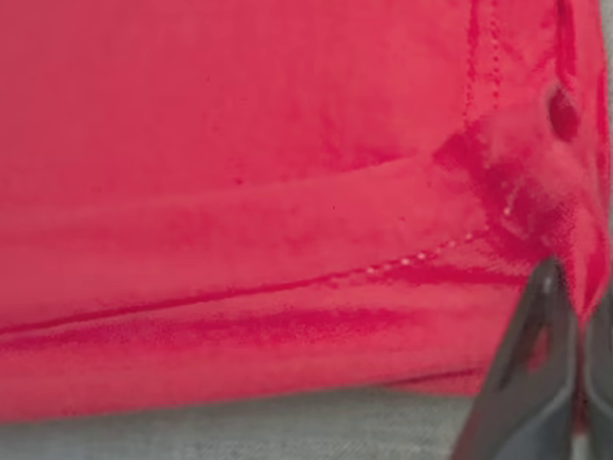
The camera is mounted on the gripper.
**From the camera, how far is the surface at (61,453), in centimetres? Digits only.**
17

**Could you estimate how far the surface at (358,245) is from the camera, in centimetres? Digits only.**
13

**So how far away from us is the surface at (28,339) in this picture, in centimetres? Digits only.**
17

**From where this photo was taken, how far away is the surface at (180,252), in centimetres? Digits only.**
15

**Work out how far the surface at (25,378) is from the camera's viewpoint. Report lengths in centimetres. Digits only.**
17

